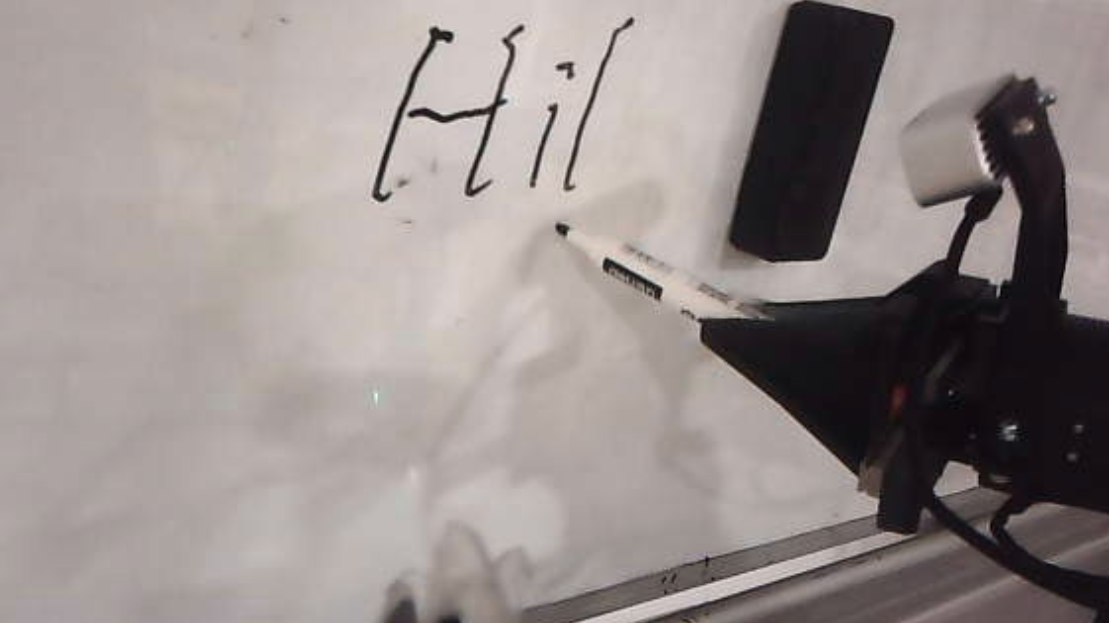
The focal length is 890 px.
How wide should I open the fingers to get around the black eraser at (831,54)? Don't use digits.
Fifty-three millimetres

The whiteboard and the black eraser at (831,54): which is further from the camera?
The black eraser

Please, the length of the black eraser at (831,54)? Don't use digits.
One hundred twenty-two millimetres

